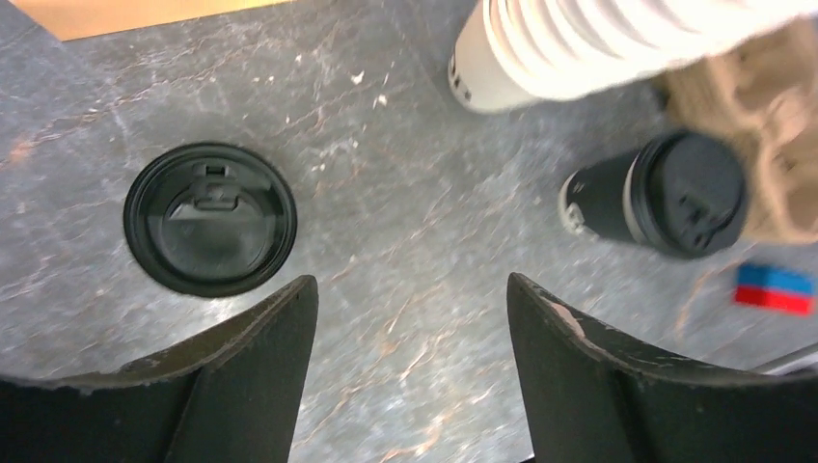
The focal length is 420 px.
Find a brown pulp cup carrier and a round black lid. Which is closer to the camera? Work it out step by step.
Brown pulp cup carrier: at (748, 86), depth ≈ 37.5 cm
Round black lid: at (696, 183), depth ≈ 26.6 cm
Depths: 26.6 < 37.5
Answer: round black lid
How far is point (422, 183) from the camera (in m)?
0.342
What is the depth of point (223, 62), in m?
0.302
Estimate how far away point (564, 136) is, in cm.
37.5
